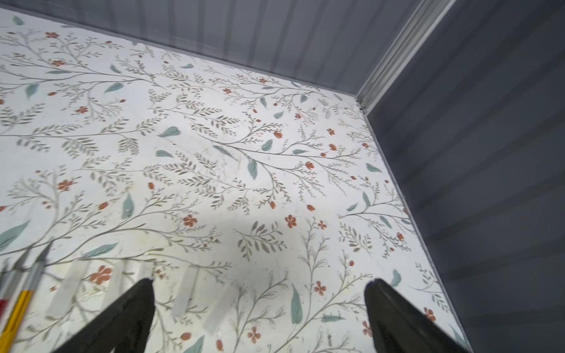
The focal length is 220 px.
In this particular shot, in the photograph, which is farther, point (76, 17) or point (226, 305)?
point (76, 17)

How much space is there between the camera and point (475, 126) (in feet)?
1.188

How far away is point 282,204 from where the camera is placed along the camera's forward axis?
30.5cm

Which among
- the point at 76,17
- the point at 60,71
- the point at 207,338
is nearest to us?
the point at 207,338

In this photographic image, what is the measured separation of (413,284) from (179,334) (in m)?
0.293

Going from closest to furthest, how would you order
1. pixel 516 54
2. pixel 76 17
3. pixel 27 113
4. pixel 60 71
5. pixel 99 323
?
1. pixel 99 323
2. pixel 27 113
3. pixel 60 71
4. pixel 516 54
5. pixel 76 17

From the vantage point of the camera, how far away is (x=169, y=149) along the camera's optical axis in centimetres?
28.6

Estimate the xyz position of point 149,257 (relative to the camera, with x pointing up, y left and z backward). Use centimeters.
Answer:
(-7.6, 13.6, -21.1)

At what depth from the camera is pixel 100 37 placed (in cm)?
35.6

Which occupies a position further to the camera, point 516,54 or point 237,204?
point 516,54

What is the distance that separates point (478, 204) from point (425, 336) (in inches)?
14.51

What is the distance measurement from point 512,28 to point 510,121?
127 millimetres

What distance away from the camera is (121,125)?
0.278 metres

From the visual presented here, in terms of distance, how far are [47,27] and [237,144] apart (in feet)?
1.247

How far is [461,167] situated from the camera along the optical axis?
1.220 ft

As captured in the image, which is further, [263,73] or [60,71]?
[263,73]

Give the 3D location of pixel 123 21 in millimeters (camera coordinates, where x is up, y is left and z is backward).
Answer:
(282, 312, -384)

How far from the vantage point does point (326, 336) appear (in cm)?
23.7

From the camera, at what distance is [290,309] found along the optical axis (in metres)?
0.237

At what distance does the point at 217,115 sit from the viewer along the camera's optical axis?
1.159 feet

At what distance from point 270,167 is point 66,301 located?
0.257 m

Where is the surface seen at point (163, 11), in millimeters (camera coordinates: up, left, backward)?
(295, 228, -384)

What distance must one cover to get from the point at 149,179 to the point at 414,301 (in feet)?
1.194
